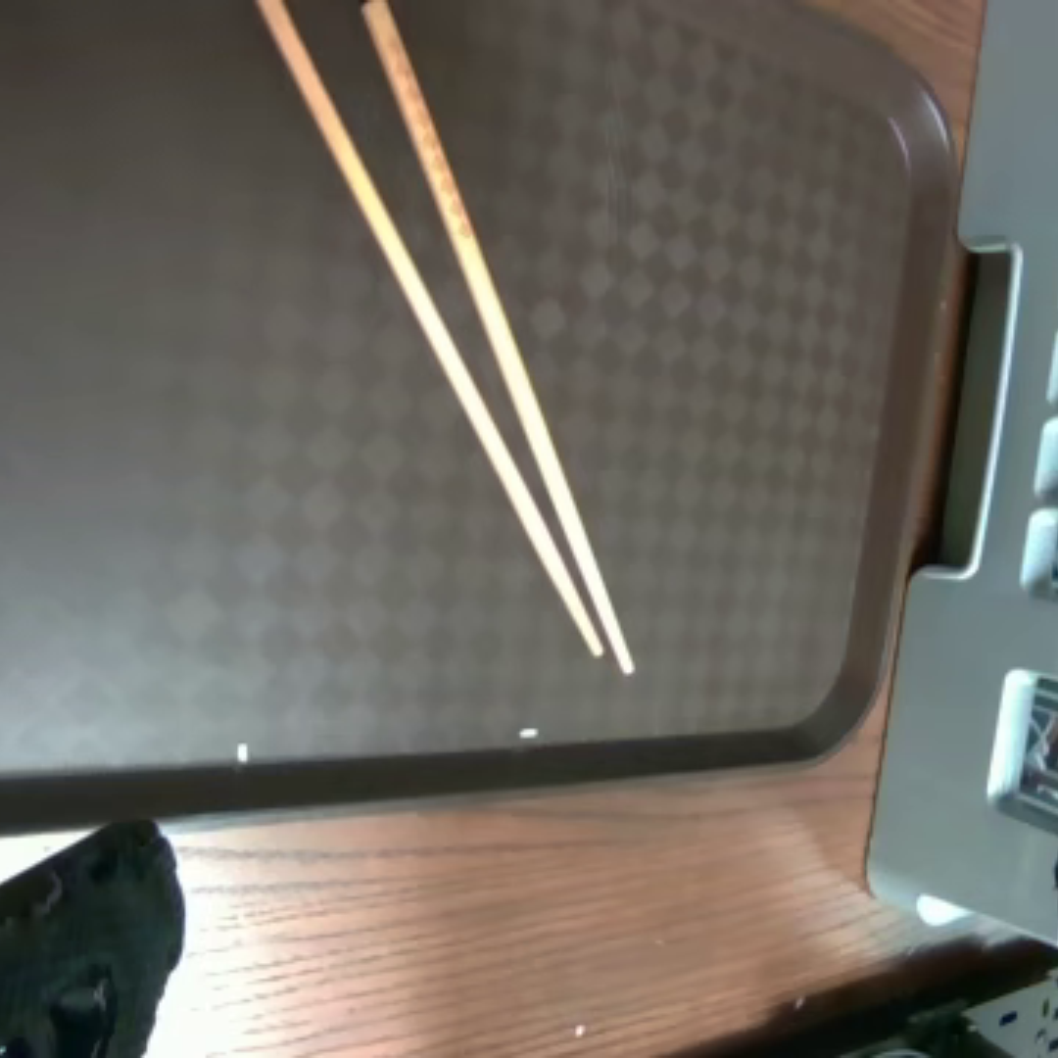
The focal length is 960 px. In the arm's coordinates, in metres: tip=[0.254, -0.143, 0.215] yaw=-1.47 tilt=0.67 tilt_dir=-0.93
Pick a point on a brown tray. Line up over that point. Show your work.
Brown tray: at (92, 533)
Where the gripper would land: (178, 557)
Offset right in the picture ≈ -0.022 m
Offset up in the picture ≈ 0.009 m
Picture right, in the arm's axes = (cos(yaw), sin(yaw)) = (cos(-1.47), sin(-1.47)) = (0.101, -0.995)
Picture up, in the arm's axes = (-sin(yaw), cos(yaw)) = (0.995, 0.101)
Move = offset right × picture right + offset up × picture up = -0.022 × (0.101, -0.995) + 0.009 × (0.995, 0.101) = (0.007, 0.023) m
New position = tip + move = (0.254, -0.143) + (0.007, 0.023) = (0.261, -0.120) m
Length of the move = √(0.007² + 0.023²) = 0.024 m
Lined up to begin with (within 0.02 m)? 0.024 ≥ 0.02, so no
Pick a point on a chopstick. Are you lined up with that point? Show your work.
Chopstick: at (518, 383)
Where the gripper would land: (178, 557)
Offset right in the picture ≈ 0.111 m
Offset up in the picture ≈ 0.053 m
Picture right, in the arm's axes = (cos(yaw), sin(yaw)) = (cos(-1.47), sin(-1.47)) = (0.101, -0.995)
Picture up, in the arm's axes = (-sin(yaw), cos(yaw)) = (0.995, 0.101)
Move = offset right × picture right + offset up × picture up = 0.111 × (0.101, -0.995) + 0.053 × (0.995, 0.101) = (0.064, -0.105) m
New position = tip + move = (0.254, -0.143) + (0.064, -0.105) = (0.318, -0.248) m
Length of the move = √(0.064² + (-0.105)²) = 0.123 m
Lined up (within 0.02 m)? 0.123 ≥ 0.02, so no
